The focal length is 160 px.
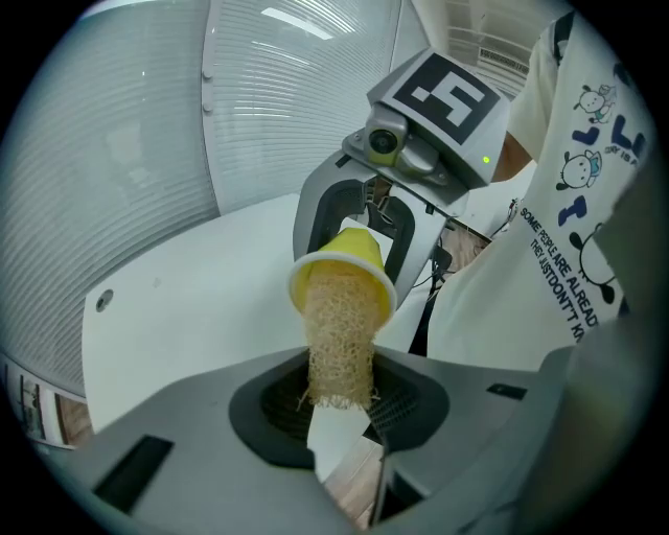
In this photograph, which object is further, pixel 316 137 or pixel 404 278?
pixel 316 137

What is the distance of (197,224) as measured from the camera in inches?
16.23

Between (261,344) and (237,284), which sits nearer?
(261,344)

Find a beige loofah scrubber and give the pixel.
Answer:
(339, 339)

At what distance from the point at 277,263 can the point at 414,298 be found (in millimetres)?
292

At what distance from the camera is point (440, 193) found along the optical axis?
0.307 ft

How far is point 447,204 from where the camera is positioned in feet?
0.307

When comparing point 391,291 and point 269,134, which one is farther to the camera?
point 269,134

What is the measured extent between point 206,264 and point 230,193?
301 mm

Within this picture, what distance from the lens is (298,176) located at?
0.648 meters

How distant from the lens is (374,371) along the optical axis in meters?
0.082

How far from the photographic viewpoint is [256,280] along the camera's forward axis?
0.274 metres

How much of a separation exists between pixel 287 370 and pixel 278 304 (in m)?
0.191

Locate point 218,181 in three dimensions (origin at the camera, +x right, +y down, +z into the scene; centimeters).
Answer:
(-35.0, -25.3, 38.6)

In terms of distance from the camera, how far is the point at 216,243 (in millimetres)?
328

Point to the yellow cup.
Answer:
[345,266]

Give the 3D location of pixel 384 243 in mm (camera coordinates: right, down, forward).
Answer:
(140, -56, 426)

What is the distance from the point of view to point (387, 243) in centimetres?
42.9

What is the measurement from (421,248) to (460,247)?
2.461m
